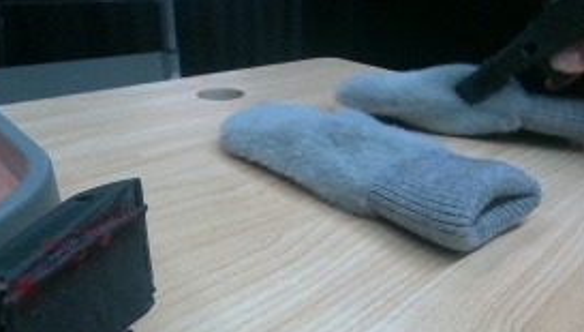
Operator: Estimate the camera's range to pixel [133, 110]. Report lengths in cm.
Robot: That's 45.2 cm.
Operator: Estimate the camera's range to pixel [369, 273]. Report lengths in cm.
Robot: That's 21.9 cm.
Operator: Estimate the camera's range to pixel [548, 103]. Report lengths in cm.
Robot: That's 36.9 cm.
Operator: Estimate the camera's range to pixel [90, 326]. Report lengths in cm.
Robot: That's 7.1 cm.
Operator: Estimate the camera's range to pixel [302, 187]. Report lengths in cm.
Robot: That's 30.5 cm.
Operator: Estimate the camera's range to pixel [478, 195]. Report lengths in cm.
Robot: That's 22.0 cm.
